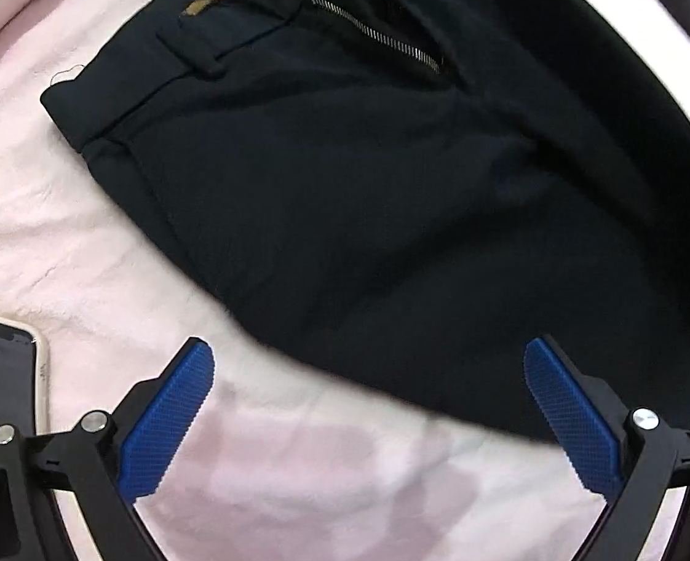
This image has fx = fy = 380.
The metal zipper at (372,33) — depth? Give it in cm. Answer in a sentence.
The distance from the camera to the metal zipper at (372,33) is 20.8 cm.
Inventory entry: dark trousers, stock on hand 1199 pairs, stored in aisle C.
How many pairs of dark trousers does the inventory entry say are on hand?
1199 pairs
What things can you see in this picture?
Dark trousers with a zipper, a pale pink fabric surface, part of a dark device with a light edge, and two blue-padded gripper fingers.
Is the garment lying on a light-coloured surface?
Yes, it is.
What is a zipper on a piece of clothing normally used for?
Fastening and unfastening an opening.
